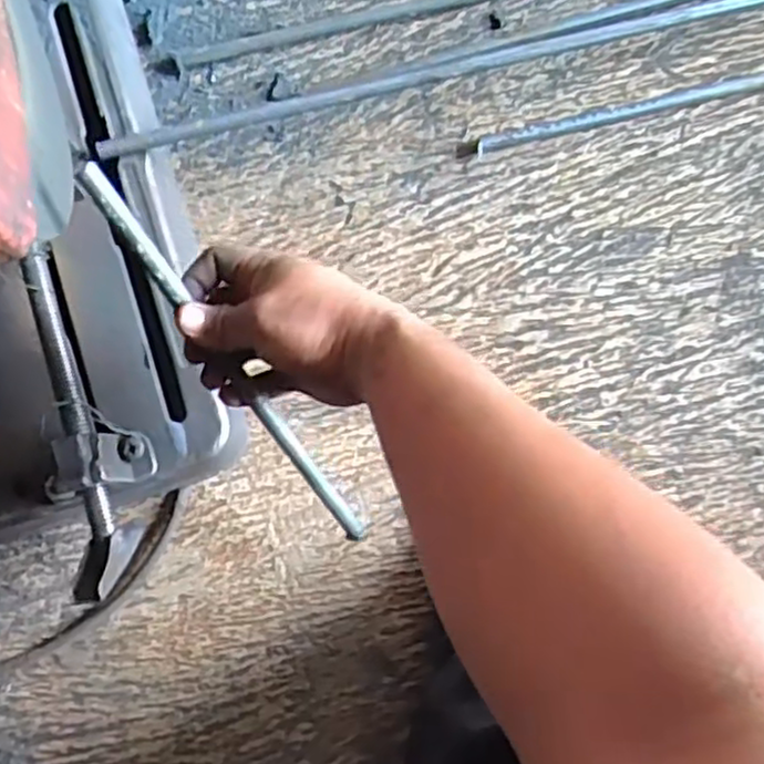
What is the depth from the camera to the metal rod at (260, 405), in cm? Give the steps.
Edge pixels: (79, 163), (362, 539)
Physical size across the line of sight ≈ 27.8 cm
Apparent size = √((362 - 79)² + (539 - 163)²) = 471 px
Focal length ≈ 780 px
Depth = focal length · physical size / apparent size = 780 · 27.8 / 471 = 46.0 cm
